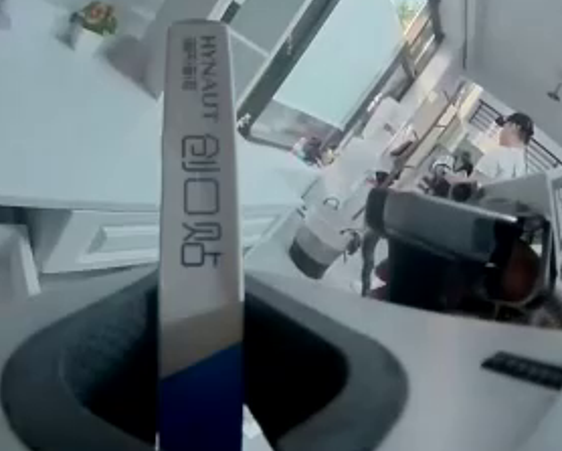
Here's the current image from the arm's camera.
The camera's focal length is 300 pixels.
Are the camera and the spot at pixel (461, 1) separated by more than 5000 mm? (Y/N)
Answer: N
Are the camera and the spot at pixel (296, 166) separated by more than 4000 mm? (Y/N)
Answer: N
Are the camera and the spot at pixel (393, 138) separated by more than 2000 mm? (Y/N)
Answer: Y
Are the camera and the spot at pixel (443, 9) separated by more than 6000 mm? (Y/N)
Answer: N
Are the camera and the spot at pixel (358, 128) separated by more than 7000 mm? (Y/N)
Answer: N
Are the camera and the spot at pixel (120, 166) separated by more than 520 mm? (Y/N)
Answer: N
